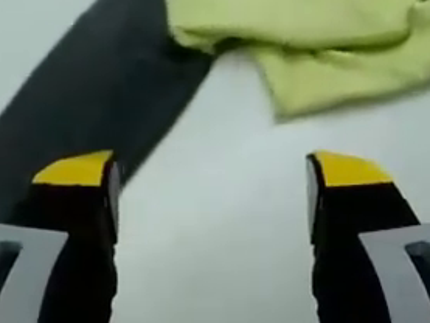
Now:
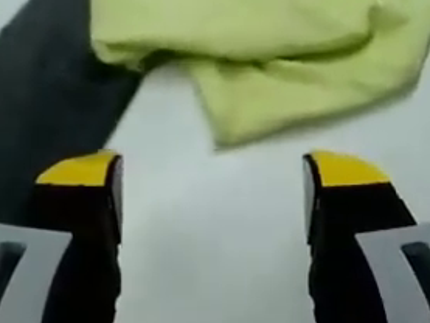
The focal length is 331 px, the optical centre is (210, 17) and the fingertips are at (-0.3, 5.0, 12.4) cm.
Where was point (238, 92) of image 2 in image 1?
[296, 75]
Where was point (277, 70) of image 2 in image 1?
[329, 59]
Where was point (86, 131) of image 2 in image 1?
[164, 103]
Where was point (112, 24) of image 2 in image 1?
[187, 13]
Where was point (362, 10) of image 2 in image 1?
[402, 11]
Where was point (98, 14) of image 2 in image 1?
[174, 5]
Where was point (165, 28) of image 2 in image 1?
[234, 19]
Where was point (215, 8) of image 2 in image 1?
[277, 3]
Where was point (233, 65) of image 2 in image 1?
[292, 53]
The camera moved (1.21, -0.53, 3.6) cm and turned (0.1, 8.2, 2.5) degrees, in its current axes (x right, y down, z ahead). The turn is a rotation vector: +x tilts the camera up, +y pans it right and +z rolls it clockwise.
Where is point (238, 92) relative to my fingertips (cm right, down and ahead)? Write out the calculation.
Same point in image 1: (296, 75)
Lens distortion: small
Corrected for the turn = (296, 75) rotated by (-0.1, -8.2, -2.5) degrees = (249, 71)
Shift in y = 71 - 92 = -21 px
Pixels from centre = 71 - 17 = 54 px
Depth = (focal length × move down - pixels from centre × move ahead) / shift = (331 × (-0.53) - 54 × 3.6) / (-21) = (-175.43 - 194.4) / (-21) = -369.83 / (-21) = 17.6 cm
Right of the camera = (x - centre x) × depth / focal length = (238 - 210) × 17.6 / 331 = 1.5 cm
Down from the camera = (y - centre y) × depth / focal length = (92 - 17) × 17.6 / 331 = 4.0 cm
From the fingertips = (right, down, depth) - fingertips = (1.5, 4.0, 17.6) - (-0.3, 5.0, 12.4) = (1.8, -1.0, 5.2) cm
Would closing now pinch that exact spot? no
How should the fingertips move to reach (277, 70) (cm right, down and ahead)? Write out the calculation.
Same point in image 1: (329, 59)
Lens distortion: small
Corrected for the turn = (329, 59) rotated by (-0.1, -8.2, -2.5) degrees = (279, 54)
Shift in y = 54 - 70 = -16 px
Pixels from centre = 54 - 17 = 37 px
Depth = (focal length × move down - pixels from centre × move ahead) / shift = (331 × (-0.53) - 37 × 3.6) / (-16) = (-175.43 - 133.2) / (-16) = -308.63 / (-16) = 19.3 cm
Right of the camera ≈ 4.0 cm
Down from the camera ≈ 3.2 cm
From the fingertips = (right, down, depth) - fingertips = (4.0, 3.2, 19.3) - (-0.3, 5.0, 12.4) = (4.3, -1.8, 6.9) cm
Would closing now pinch that exact spot? no
